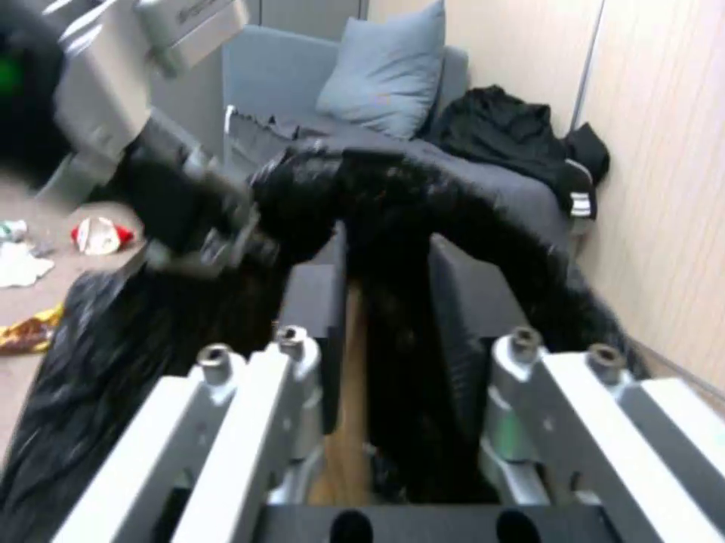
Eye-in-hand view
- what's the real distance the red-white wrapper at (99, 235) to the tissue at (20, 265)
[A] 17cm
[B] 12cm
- A
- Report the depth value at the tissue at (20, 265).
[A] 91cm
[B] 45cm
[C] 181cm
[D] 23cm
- A
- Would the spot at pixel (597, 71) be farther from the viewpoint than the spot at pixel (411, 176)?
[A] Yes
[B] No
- A
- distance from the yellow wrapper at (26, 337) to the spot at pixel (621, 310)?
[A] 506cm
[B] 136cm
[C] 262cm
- B
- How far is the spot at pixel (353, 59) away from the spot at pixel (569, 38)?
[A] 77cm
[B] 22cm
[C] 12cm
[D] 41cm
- A
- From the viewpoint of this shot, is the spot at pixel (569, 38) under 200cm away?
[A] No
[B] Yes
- B
